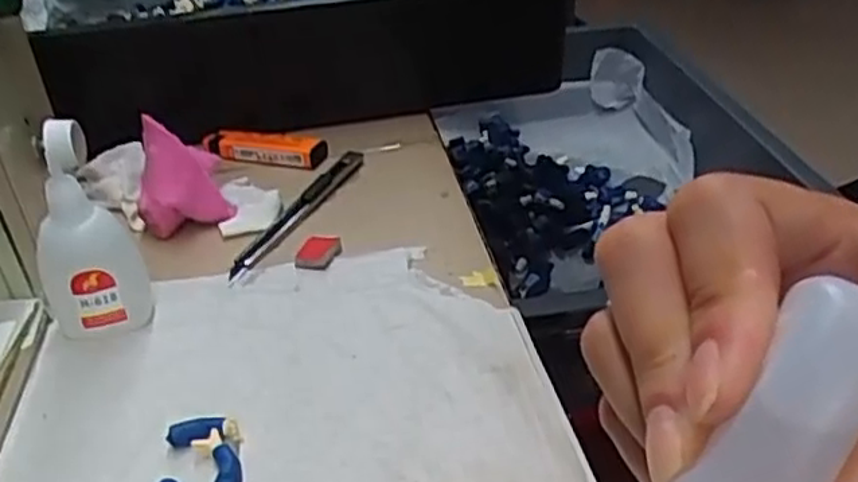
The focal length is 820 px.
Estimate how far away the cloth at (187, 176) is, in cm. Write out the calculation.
Edge pixels: (156, 120), (156, 238)
Real span parallel to the image plane ≈ 6.5 cm
Span in the image = 238 - 120 = 118 px
Depth = focal length * real span / span in the image = 820 * 6.5 / 118 = 45.2 cm
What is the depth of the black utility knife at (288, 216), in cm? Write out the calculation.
Edge pixels: (228, 278), (361, 152)
Real span parallel to the image plane ≈ 10.4 cm
Span in the image = sqrt((361 - 228)^2 + (278 - 152)^2) = 183 px
Depth = focal length * real span / span in the image = 820 * 10.4 / 183 = 46.6 cm
